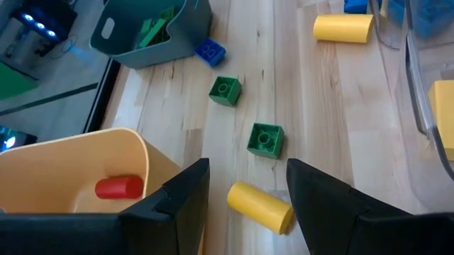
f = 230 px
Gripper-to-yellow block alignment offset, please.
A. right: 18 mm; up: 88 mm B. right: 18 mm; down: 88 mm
B.
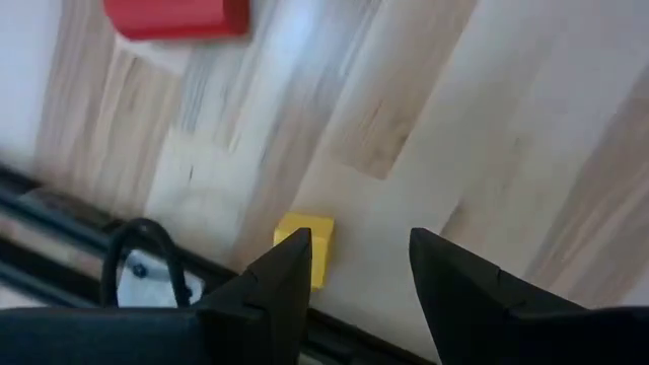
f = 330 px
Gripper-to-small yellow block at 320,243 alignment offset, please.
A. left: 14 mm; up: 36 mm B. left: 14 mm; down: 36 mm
B.
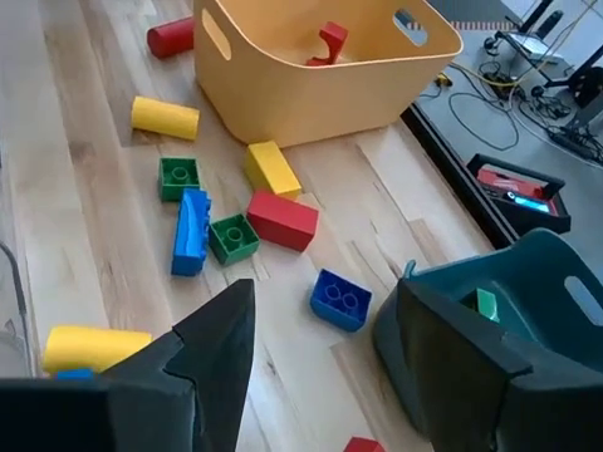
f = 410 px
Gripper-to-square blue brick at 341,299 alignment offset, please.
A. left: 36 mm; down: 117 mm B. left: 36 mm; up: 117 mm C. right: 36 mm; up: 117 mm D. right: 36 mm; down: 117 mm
D.
